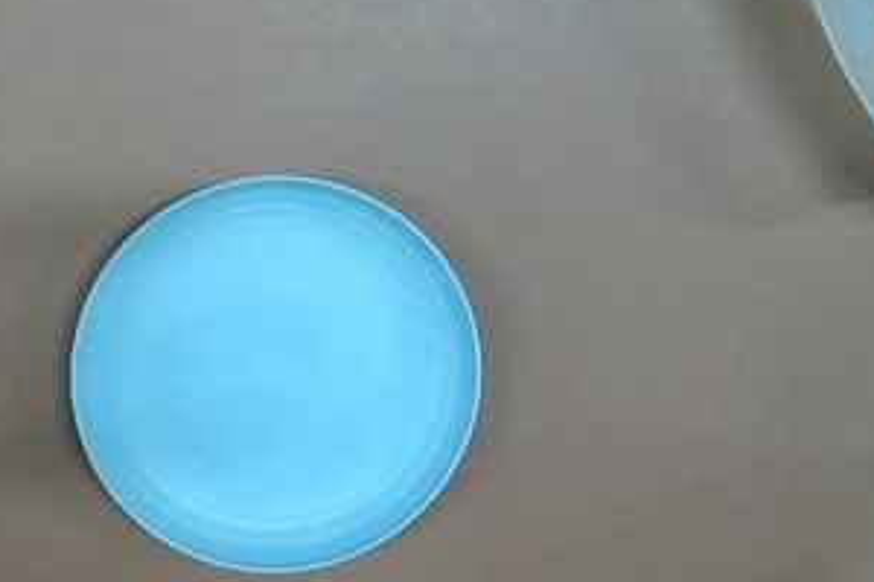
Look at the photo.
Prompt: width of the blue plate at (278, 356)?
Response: Approximately 20.3 cm.

